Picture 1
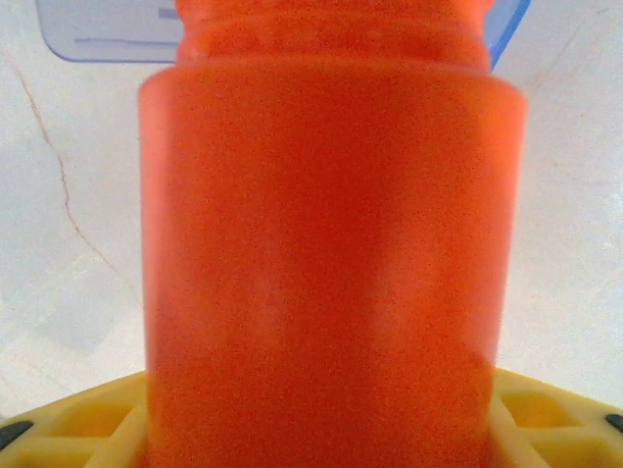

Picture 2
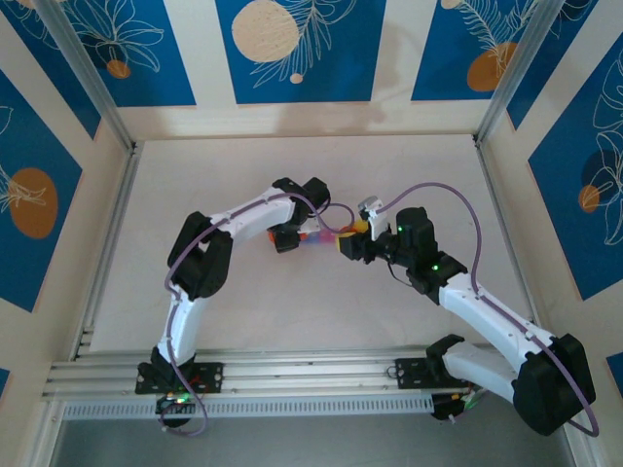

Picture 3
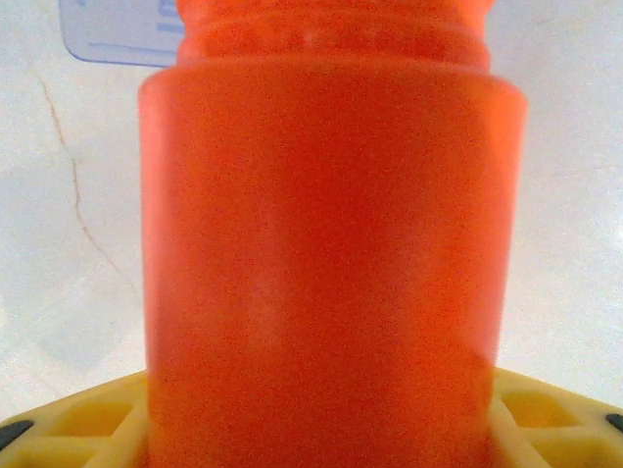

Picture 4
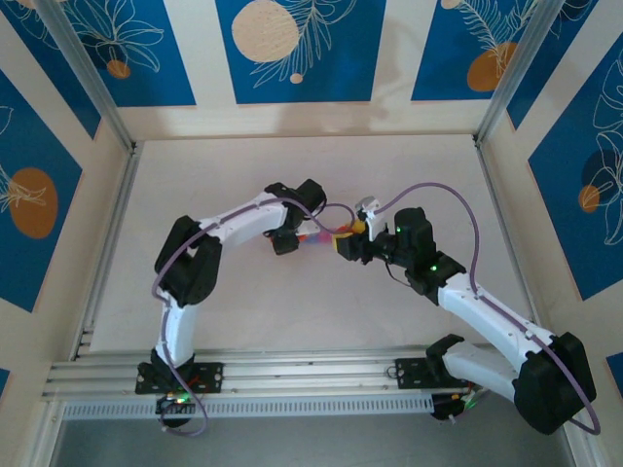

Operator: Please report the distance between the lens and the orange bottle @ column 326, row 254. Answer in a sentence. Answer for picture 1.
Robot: The depth of the orange bottle @ column 326, row 254 is 4.9 cm.
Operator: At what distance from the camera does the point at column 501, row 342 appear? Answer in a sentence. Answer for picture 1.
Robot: The point at column 501, row 342 sits 12.9 cm from the camera.
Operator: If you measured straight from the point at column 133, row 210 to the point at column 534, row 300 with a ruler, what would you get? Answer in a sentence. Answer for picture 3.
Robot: From the point at column 133, row 210 to the point at column 534, row 300 it is 16.0 cm.
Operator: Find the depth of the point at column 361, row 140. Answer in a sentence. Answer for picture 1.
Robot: The image puts the point at column 361, row 140 at a depth of 4.7 cm.
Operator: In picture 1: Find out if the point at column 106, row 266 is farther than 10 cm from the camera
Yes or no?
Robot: yes
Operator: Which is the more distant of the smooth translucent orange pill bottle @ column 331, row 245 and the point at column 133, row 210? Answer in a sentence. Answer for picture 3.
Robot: Ranking the smooth translucent orange pill bottle @ column 331, row 245 and the point at column 133, row 210 by depth, the farther comes out as the point at column 133, row 210.
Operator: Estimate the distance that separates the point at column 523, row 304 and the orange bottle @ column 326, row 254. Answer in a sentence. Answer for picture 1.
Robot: distance from the point at column 523, row 304 to the orange bottle @ column 326, row 254 is roughly 9.5 cm
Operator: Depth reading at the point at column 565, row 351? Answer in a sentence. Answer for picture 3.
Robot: Relative to the camera, the point at column 565, row 351 sits at a depth of 12.9 cm.
